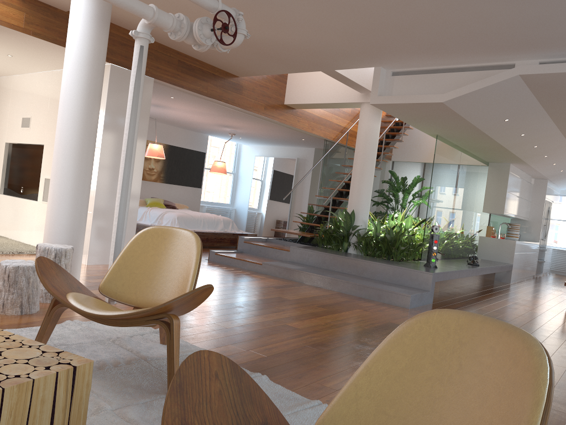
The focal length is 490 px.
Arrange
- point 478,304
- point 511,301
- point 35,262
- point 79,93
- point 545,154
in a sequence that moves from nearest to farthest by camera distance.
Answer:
point 35,262 → point 79,93 → point 478,304 → point 511,301 → point 545,154

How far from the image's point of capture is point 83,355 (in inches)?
105

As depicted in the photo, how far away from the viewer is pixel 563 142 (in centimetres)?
792

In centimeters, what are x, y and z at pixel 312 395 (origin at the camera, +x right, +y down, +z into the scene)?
(15, 94, 252)

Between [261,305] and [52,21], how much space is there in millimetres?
3497

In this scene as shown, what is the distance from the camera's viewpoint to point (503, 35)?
4411mm

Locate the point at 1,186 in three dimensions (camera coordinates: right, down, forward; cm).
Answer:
(-397, -37, 692)

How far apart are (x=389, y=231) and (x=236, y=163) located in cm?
658

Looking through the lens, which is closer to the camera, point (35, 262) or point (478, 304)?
point (35, 262)

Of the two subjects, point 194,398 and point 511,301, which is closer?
point 194,398

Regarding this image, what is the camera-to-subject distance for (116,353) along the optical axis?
2.77 meters

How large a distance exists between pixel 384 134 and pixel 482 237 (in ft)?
9.31

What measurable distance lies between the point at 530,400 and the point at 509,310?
558 cm

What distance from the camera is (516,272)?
958 cm

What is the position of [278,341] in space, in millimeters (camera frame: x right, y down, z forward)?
(-29, 903, 3444)

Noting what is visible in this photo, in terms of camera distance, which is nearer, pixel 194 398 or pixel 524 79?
pixel 194 398

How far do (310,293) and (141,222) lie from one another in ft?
15.1

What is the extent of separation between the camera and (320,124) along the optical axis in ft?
29.4

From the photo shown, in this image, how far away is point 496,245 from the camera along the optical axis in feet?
31.0

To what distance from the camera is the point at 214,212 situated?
12.2 metres

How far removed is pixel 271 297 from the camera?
195 inches

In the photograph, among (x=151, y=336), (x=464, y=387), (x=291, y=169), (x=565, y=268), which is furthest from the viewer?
(x=565, y=268)

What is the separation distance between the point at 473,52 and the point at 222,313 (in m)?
3.54
